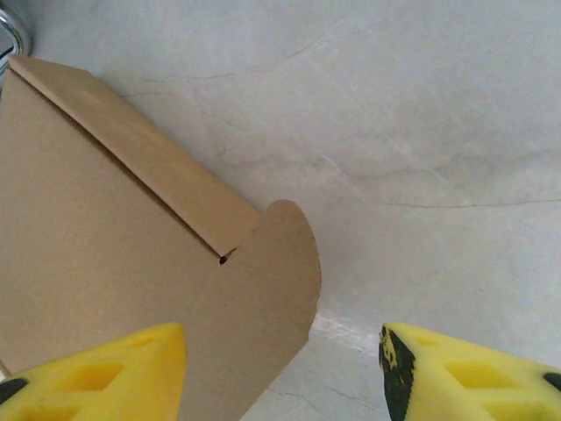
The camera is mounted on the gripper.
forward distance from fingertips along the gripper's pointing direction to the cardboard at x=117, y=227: 0.06 metres
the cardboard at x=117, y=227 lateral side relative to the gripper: Left
